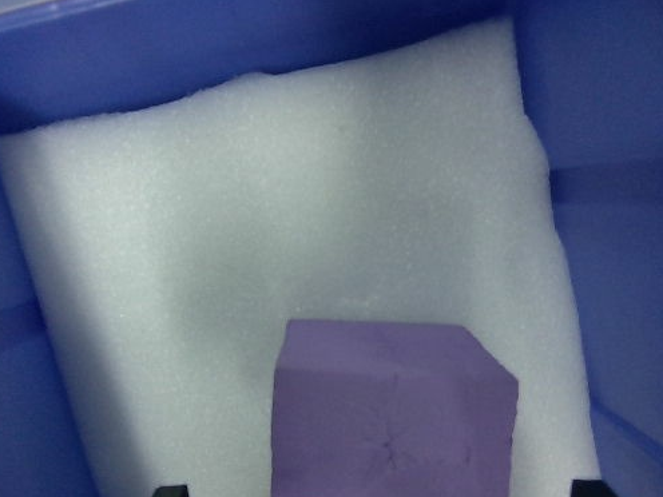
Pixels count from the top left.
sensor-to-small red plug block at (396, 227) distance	can't see any small red plug block
